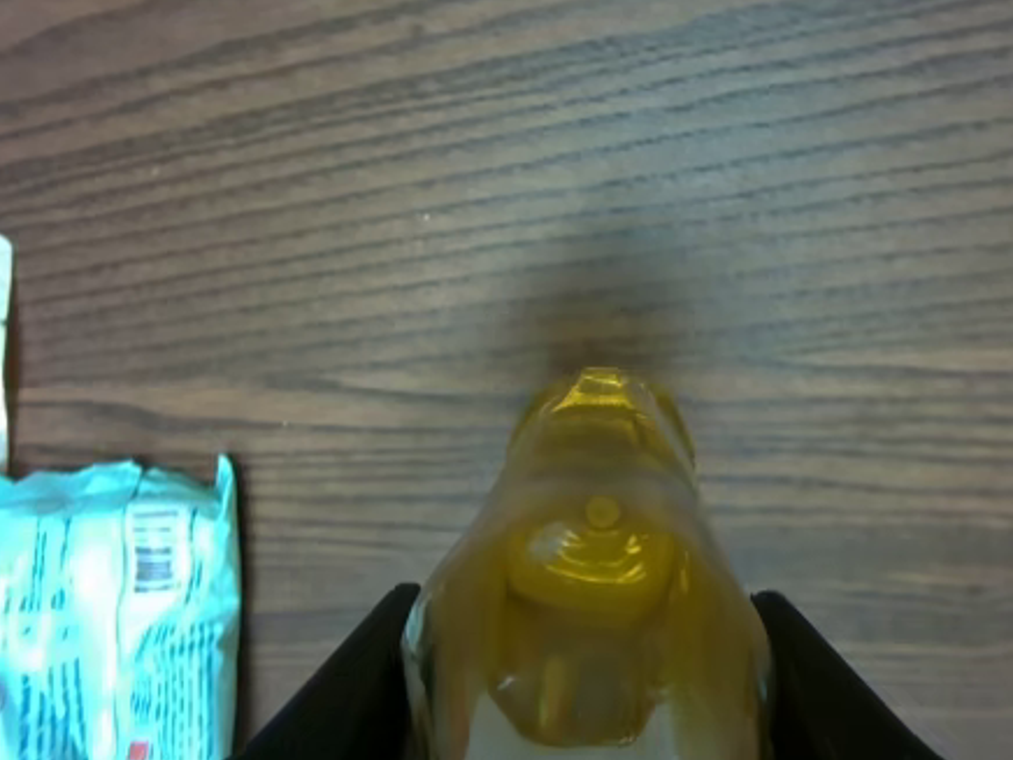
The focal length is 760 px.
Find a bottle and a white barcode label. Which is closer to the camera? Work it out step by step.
Bottle: pixel (584, 644), depth ≈ 7.1 cm
White barcode label: pixel (156, 521), depth ≈ 21.3 cm
Comparison: 7.1 < 21.3
Closer to the camera: bottle
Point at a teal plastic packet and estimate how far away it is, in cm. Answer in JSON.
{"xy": [94, 561], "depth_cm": 20.9}
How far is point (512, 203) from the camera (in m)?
0.224
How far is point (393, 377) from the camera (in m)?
0.228
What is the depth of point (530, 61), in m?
0.221
